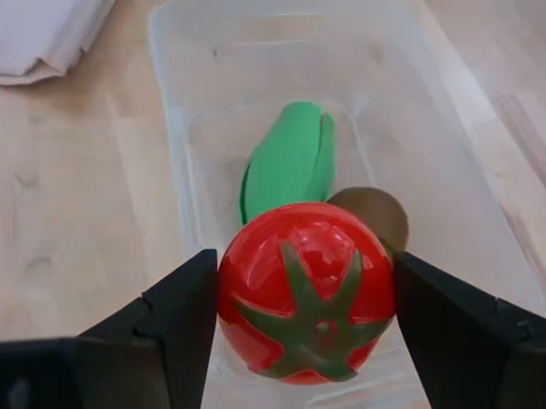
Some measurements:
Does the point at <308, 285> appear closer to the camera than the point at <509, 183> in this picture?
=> Yep
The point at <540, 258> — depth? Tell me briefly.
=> About 0.242 m from the camera.
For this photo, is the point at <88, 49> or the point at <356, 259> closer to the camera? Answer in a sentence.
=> The nearer one is the point at <356, 259>.
